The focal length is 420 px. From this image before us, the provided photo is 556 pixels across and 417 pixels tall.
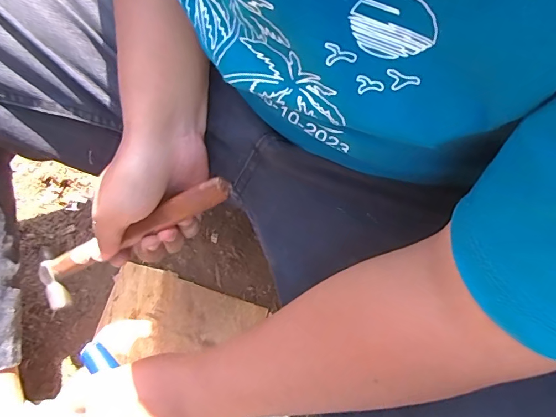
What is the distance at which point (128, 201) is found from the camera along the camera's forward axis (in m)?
0.300

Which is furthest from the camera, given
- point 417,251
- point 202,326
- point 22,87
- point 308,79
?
point 202,326

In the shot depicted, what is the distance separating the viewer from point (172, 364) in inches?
13.33

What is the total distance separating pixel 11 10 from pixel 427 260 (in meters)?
0.349

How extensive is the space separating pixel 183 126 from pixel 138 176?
0.164ft

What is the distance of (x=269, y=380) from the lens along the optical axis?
0.265 m

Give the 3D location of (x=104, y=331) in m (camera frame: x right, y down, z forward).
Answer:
(-0.205, 0.146, 0.488)

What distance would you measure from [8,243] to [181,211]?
0.188 m

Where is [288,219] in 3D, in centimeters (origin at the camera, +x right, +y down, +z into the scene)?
(0.8, 0.8, 32.5)

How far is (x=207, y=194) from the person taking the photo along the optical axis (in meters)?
0.293

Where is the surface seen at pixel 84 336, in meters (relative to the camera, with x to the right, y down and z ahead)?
(-0.236, 0.157, 0.504)

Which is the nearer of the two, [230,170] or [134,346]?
[230,170]

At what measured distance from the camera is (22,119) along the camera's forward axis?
0.338 meters

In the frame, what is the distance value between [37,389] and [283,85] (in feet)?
1.517

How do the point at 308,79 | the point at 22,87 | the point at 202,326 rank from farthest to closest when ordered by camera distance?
the point at 202,326
the point at 22,87
the point at 308,79

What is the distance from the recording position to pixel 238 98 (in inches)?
12.29

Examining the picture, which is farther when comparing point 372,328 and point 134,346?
point 134,346

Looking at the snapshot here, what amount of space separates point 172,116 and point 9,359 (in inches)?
10.22

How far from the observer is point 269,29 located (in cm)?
20.5

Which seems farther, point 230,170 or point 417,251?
point 230,170

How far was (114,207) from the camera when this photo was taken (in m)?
0.297

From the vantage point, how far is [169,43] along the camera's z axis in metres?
0.295

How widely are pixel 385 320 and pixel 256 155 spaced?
15.5 cm
